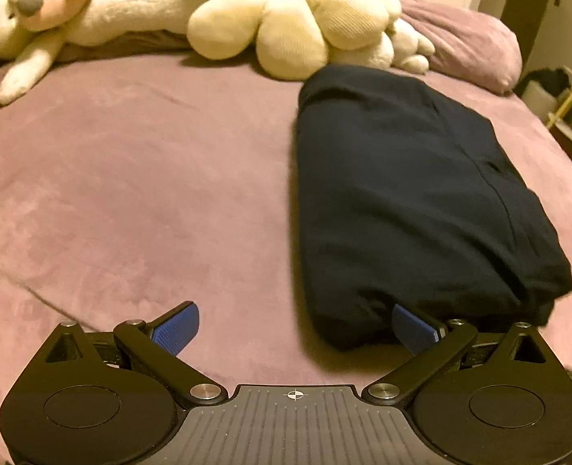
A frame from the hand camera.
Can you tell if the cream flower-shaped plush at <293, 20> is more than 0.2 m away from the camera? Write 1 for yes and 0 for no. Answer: 1
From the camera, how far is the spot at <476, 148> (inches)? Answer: 10.0 in.
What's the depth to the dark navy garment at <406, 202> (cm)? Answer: 19.6 cm.
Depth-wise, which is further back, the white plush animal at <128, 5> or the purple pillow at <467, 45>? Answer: The purple pillow.
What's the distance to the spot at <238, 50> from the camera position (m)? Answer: 0.556 m.
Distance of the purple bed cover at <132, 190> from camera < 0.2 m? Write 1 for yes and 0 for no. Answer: 0
